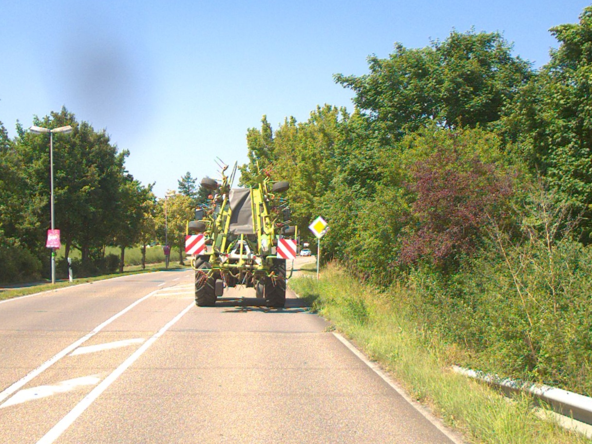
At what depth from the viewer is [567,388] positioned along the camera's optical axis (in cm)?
635

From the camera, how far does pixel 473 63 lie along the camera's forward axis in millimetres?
27865

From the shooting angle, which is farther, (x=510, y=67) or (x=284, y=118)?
(x=284, y=118)

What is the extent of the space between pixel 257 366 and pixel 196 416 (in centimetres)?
295

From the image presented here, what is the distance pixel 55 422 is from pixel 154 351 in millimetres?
4504

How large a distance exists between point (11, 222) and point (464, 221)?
37.0m

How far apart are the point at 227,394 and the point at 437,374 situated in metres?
2.24

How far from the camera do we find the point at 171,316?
16991mm

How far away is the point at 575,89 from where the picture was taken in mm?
14910

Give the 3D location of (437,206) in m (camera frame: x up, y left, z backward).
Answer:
(0.31, -3.01, -17.07)

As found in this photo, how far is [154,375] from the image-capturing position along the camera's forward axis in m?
9.10

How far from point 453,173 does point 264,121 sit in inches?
1988

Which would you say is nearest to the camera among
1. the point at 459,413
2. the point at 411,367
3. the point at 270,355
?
the point at 459,413

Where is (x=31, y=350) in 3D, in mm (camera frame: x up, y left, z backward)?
(-1774, 3834, -11181)

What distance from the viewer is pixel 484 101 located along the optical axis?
2821 cm

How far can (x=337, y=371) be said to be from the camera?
379 inches

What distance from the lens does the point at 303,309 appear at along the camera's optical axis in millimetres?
19105

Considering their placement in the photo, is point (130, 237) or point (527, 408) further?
point (130, 237)

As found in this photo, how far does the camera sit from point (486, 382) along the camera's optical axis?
7809 mm

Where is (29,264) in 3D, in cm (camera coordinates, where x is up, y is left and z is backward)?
(-232, 1515, -4388)

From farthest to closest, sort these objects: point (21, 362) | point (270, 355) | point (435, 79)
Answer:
1. point (435, 79)
2. point (270, 355)
3. point (21, 362)

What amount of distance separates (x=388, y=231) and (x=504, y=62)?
10.5 meters

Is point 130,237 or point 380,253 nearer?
point 380,253
